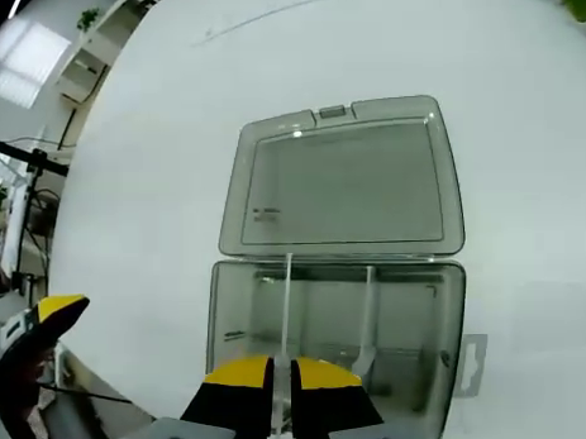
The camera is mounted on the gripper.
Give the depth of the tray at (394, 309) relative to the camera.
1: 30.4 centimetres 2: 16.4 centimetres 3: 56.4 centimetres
2: 16.4 centimetres
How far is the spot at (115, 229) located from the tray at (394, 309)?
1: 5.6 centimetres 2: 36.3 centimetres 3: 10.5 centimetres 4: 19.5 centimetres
2: 36.3 centimetres
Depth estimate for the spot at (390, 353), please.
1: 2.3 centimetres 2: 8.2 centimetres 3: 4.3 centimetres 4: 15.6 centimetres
4: 15.6 centimetres
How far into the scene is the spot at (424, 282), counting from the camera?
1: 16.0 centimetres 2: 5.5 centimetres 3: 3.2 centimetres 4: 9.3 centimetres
1: 16.0 centimetres
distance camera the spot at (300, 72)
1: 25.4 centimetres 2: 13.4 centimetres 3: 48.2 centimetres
1: 25.4 centimetres
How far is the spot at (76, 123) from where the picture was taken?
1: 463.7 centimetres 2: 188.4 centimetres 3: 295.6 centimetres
3: 295.6 centimetres
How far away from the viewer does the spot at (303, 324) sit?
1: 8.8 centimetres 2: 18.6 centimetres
2: 18.6 centimetres
